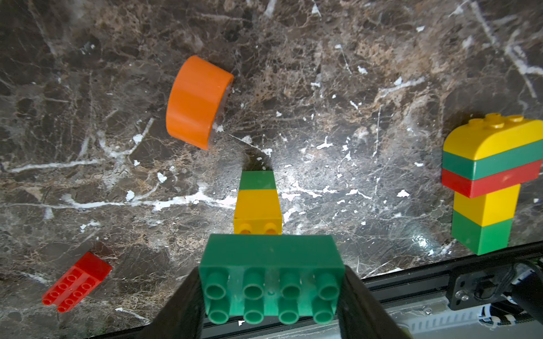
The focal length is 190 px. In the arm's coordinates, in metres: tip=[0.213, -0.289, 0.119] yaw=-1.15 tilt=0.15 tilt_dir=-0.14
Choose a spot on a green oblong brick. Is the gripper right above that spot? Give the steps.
Green oblong brick: at (270, 276)
Going straight down, the gripper lands at: (269, 277)
Offset right in the picture ≈ 0.000 m
Offset up in the picture ≈ 0.012 m
Picture right, in the arm's axes = (cos(yaw), sin(yaw)) = (cos(-1.15), sin(-1.15)) = (0.408, -0.913)
Picture up, in the arm's axes = (-sin(yaw), cos(yaw)) = (0.913, 0.408)
Move = offset right × picture right + offset up × picture up = 0.000 × (0.408, -0.913) + 0.012 × (0.913, 0.408) = (0.011, 0.005) m
New position = tip + move = (0.213, -0.289) + (0.011, 0.005) = (0.224, -0.284) m
Length of the move = √(0.011² + 0.005²) = 0.012 m
Lined up (within 0.02 m)? 0.012 < 0.02, so yes
